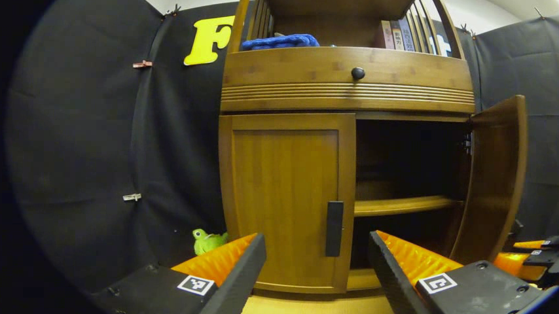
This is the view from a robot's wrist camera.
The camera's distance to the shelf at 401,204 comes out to 391 millimetres.
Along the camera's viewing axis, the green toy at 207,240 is 598 millimetres out.
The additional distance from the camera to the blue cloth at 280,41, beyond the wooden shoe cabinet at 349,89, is 59 millimetres.
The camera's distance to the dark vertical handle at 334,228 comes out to 371 millimetres.
